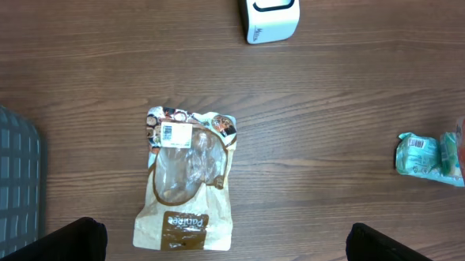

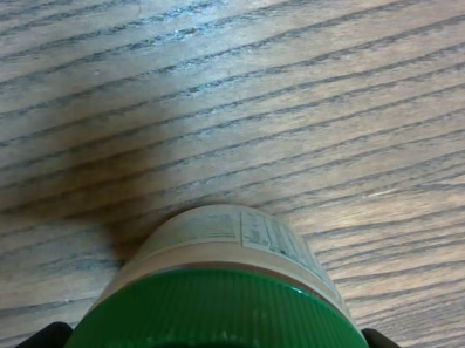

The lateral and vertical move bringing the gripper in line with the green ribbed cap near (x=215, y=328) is 0.1 cm right and 2.8 cm up.
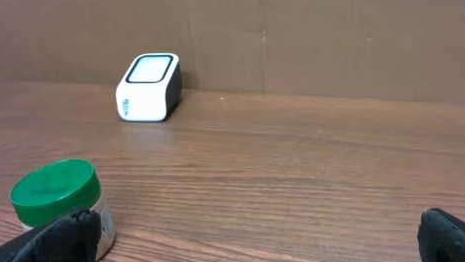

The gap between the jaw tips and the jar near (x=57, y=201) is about 24.4 cm.
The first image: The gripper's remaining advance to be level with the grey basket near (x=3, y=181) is 18.0 cm.
